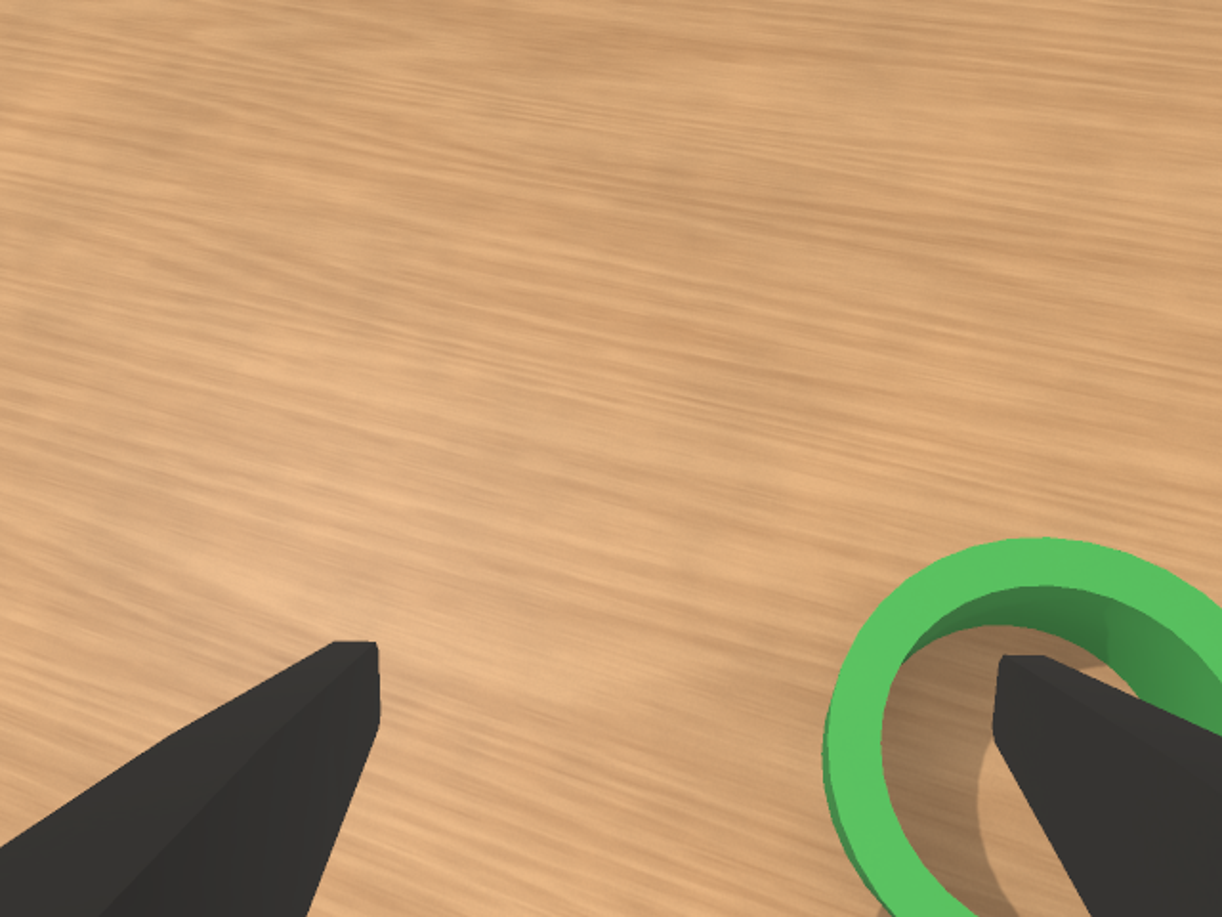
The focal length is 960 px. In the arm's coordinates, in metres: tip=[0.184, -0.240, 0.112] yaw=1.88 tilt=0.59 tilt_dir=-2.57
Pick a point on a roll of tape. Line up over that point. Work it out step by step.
Roll of tape: at (1012, 591)
Where the gripper would land: (736, 753)
Offset right in the image ≈ 0.068 m
Offset up in the image ≈ 0.034 m
Image right, in the arm's axes = (cos(yaw), sin(yaw)) = (cos(1.88), sin(1.88)) = (-0.304, 0.953)
Image up, in the arm's axes = (-sin(yaw), cos(yaw)) = (-0.953, -0.304)
Move = offset right × image right + offset up × image up = 0.068 × (-0.304, 0.953) + 0.034 × (-0.953, -0.304) = (-0.053, 0.054) m
New position = tip + move = (0.184, -0.240) + (-0.053, 0.054) = (0.131, -0.186) m
Distance to move = √((-0.053)² + 0.054²) = 0.076 m
Lined up already (within 0.02 m)? 0.076 ≥ 0.02, so no
